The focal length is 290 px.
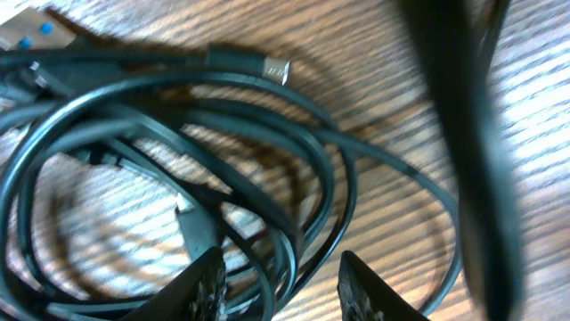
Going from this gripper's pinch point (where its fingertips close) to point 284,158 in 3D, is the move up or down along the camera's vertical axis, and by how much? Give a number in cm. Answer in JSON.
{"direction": "up", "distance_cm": 3.5}

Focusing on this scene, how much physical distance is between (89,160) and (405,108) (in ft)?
0.313

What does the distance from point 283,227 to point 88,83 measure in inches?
2.66

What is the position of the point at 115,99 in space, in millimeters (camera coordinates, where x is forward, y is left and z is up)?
(69, 41, 15)

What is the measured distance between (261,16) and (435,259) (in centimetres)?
12.4

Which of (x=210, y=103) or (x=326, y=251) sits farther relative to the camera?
(x=326, y=251)

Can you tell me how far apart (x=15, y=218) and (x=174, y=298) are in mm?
72

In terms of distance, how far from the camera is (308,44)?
83 millimetres

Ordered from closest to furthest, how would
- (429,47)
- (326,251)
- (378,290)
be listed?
(378,290) → (429,47) → (326,251)

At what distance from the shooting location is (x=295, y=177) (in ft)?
0.332

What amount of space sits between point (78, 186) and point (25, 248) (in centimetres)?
2.6

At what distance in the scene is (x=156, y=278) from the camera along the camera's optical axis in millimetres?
111

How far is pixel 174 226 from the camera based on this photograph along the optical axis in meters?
0.102

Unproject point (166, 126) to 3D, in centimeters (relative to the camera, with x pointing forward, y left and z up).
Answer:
(7.3, 3.0, 0.9)

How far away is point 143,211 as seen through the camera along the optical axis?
0.098m

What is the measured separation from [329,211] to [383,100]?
0.140 ft

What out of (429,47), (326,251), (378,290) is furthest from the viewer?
(326,251)

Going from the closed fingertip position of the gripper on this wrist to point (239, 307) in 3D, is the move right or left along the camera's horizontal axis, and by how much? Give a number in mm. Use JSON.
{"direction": "left", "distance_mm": 18}

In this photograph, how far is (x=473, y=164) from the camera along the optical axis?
4.32 inches

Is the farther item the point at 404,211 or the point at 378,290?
the point at 404,211

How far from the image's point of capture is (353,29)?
0.273ft

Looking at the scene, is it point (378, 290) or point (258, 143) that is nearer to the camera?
point (378, 290)

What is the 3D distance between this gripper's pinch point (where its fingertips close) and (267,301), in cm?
2.5

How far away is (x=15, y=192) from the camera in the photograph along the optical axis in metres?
0.077

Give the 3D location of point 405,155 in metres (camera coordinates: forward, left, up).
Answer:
(0.104, -0.043, 0.002)

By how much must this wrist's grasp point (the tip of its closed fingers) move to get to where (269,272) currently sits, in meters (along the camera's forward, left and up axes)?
(0.014, 0.005, -0.008)

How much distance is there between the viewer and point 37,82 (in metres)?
0.068
